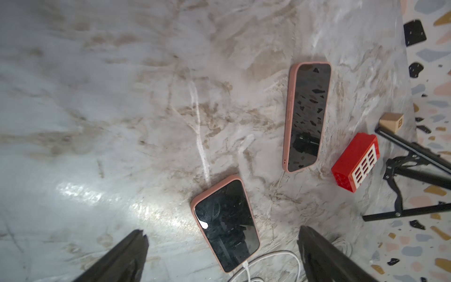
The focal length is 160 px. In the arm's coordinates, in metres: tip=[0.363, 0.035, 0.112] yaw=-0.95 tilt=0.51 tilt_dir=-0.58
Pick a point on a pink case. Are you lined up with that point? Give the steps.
Pink case: pixel (306, 117)
Where the gripper would land: (182, 170)
Gap right in the picture ≈ 0.181 m
Gap up in the picture ≈ 0.047 m
Picture right, in the arm's axes = (cos(yaw), sin(yaw)) = (cos(-0.95), sin(-0.95)) = (0.582, -0.813)
Picture up, in the arm's axes = (-sin(yaw), cos(yaw)) = (0.813, 0.582)
Move = gap right × picture right + gap up × picture up = 0.181 × (0.582, -0.813) + 0.047 × (0.813, 0.582) = (0.144, -0.120) m
New position = tip + move = (0.363, 0.035) + (0.144, -0.120) = (0.507, -0.085) m
Length of the move = √(0.144² + (-0.120)²) = 0.187 m
Lined up (within 0.02 m)? 0.187 ≥ 0.02, so no
